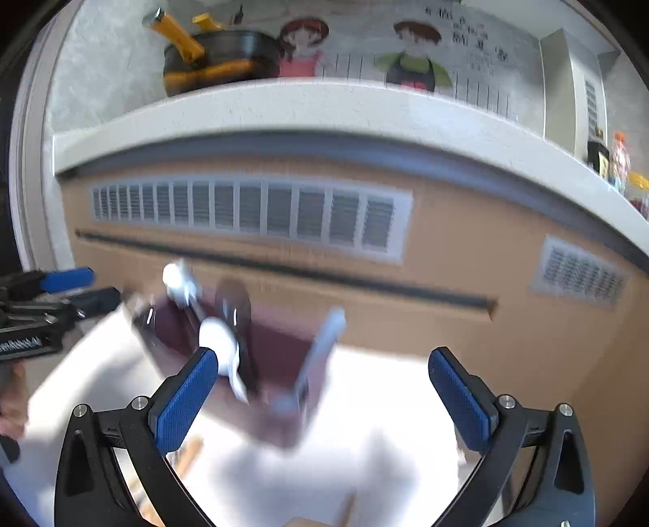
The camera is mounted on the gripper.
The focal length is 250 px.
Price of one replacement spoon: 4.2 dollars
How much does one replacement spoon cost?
4.2 dollars
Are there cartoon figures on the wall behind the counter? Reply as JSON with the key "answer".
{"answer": "yes"}
Is the point at (406,355) or the point at (473,227) the nearer one?
point at (473,227)
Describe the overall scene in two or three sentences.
A gripper with two black fingers reaches toward a container of spoons and other utensils on a bright white surface. Behind it is a brown panel with vents under a pale countertop, where a dark pan and some bottles stand. Cartoon figures and writing decorate the wall at the back.
Find the distance between the point at (245,321) and the camera. Measure in mm. Number only.
216
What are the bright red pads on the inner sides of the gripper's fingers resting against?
The pads are blue, not red, and touch nothing.
Depth of the white plastic spoon at (219,345) from the viewer? Measure in mm. Number only.
186
